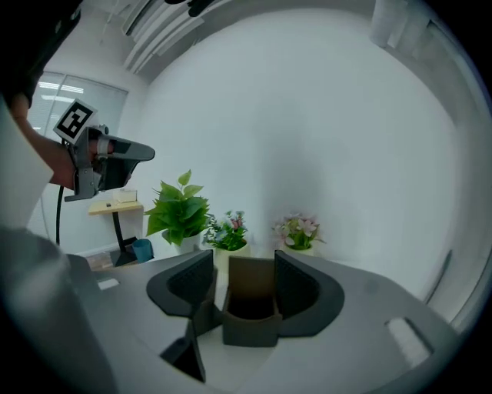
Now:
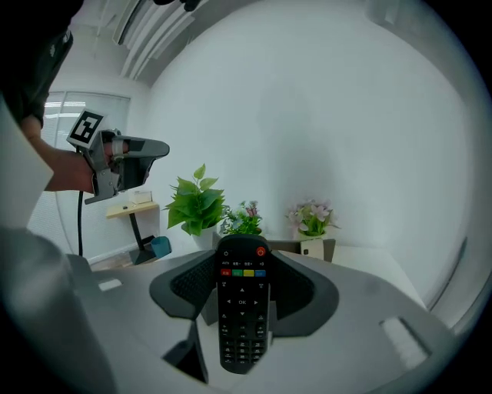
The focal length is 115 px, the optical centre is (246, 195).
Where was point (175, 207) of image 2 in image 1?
[155, 214]
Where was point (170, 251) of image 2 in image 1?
[152, 255]
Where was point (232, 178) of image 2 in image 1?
[220, 185]
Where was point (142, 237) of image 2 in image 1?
[124, 238]
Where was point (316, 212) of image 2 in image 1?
[303, 227]
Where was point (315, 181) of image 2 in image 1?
[303, 195]
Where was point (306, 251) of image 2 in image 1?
hidden
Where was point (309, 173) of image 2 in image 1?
[297, 186]
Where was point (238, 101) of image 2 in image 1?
[233, 108]
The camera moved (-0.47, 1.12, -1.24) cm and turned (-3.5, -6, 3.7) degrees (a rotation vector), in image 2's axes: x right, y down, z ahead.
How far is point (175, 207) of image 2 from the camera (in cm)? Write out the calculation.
In image 1: (155, 214)
Lens distortion: too large to triangulate
Depth by eye ≈ 23.9 cm
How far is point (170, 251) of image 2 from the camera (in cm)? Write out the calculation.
In image 1: (152, 255)
Lens distortion: too large to triangulate
Depth by eye ≈ 125.3 cm
